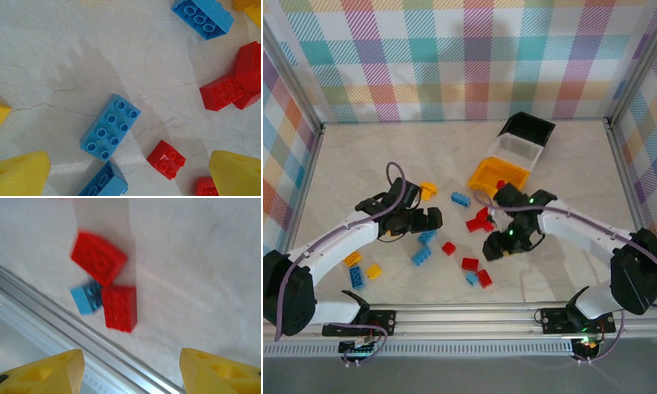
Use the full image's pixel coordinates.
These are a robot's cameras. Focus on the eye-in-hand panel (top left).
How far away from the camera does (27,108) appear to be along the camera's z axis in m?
0.151

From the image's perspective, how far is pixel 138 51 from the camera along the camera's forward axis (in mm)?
181

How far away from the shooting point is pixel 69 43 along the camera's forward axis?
6.21 inches

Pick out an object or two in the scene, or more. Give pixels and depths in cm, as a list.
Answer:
- small red brick (166, 159): 18.1 cm
- blue brick (111, 131): 16.0 cm

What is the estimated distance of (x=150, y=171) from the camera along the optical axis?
0.654 ft

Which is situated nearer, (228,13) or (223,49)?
(228,13)

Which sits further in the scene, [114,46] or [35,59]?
[114,46]

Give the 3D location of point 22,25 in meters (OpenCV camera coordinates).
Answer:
(-0.096, -0.067, 0.144)

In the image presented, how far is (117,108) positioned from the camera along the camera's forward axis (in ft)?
0.506

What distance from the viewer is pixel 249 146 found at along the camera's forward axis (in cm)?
25.1

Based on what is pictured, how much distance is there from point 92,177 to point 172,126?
11.3cm

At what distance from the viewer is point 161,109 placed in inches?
7.73

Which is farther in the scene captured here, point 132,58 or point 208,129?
point 208,129

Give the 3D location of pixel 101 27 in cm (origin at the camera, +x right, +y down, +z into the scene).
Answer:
(-2.8, -7.3, 16.6)

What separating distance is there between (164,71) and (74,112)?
0.114m

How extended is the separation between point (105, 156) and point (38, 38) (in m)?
0.130

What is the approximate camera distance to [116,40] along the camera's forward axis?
6.77 inches

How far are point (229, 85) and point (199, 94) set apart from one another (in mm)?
37
